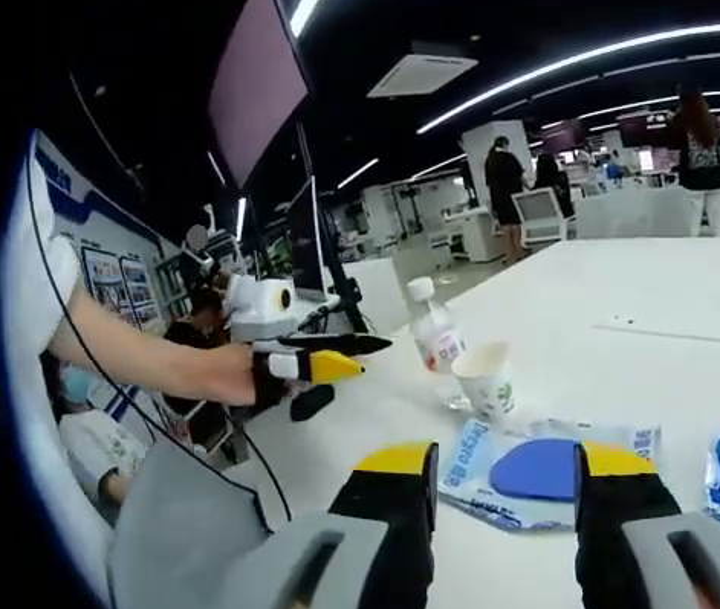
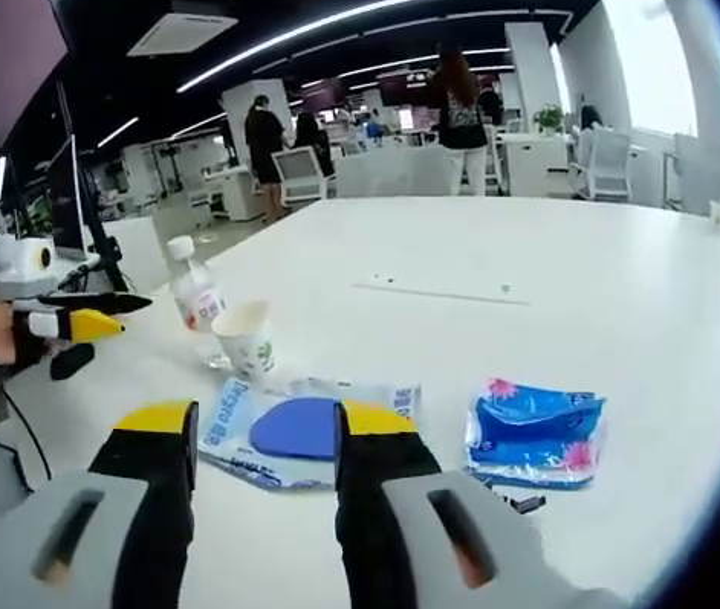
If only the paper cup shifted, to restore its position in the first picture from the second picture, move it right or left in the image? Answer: right
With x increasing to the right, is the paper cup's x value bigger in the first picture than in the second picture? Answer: yes
